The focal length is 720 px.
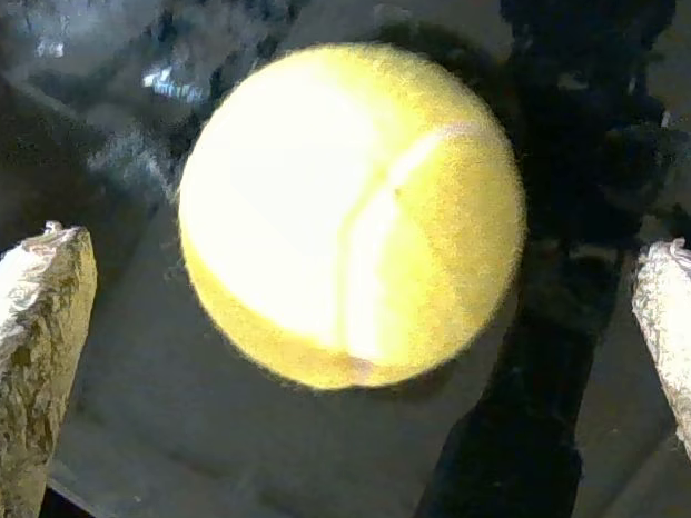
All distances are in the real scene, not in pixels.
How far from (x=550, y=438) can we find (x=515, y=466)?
0.042 feet

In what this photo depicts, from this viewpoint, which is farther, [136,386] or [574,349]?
[136,386]

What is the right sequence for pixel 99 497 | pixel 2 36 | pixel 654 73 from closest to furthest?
pixel 654 73, pixel 2 36, pixel 99 497

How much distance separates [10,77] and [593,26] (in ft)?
0.481

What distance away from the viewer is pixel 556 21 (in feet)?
0.518

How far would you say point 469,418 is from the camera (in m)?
0.194

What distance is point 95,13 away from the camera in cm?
18.1

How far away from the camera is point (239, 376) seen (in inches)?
8.13

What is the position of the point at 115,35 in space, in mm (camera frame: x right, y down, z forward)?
(-58, -56, 181)

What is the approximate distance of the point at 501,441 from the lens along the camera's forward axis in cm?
19.4

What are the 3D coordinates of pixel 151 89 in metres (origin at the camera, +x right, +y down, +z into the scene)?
(-0.050, -0.043, 0.184)

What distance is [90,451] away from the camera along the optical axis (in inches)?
9.02

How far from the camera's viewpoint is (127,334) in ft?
0.693

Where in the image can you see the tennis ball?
(352, 217)

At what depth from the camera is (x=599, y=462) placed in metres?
0.188

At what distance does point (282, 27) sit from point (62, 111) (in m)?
0.066

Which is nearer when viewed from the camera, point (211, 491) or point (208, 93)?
point (208, 93)

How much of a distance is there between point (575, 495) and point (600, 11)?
0.397 feet
